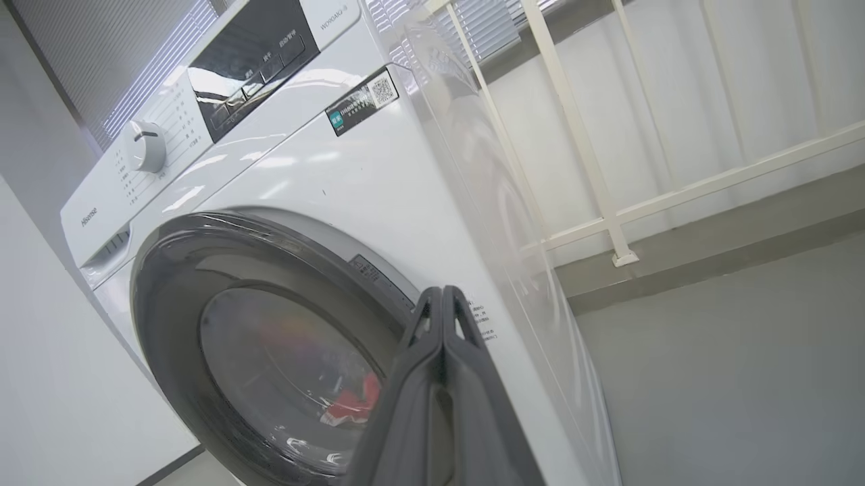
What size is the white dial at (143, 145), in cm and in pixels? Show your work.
Physical span ≈ 5.8 cm
Endpoints: (136, 120), (152, 173)
Span in the image = √((152 - 136)² + (173 - 120)²) = 55 px
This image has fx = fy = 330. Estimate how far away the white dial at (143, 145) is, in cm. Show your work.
Distance = focal length · physical span / span in the image = 330 · 5.8 / 55 = 34.8 cm
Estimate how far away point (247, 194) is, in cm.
32.8
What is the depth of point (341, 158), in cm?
28.9
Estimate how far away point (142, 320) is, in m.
0.414
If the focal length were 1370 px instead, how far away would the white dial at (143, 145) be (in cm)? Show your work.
Distance = focal length · physical span / span in the image = 1370 · 5.8 / 55 = 144.5 cm
